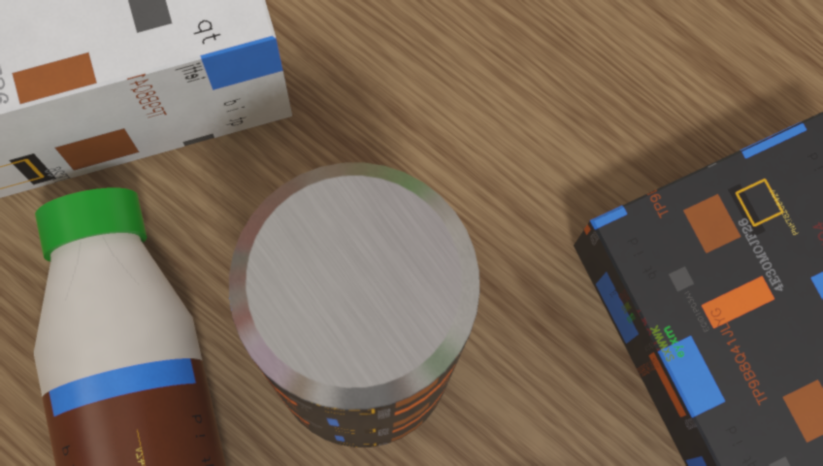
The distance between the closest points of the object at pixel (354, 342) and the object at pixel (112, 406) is 0.018 m.
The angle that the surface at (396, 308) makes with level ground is 0 degrees.
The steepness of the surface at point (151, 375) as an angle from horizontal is 27 degrees.
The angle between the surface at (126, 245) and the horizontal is 50 degrees.
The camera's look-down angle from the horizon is 77 degrees.
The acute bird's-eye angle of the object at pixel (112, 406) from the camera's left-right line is 76 degrees.
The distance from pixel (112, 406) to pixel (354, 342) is 0.111 m.
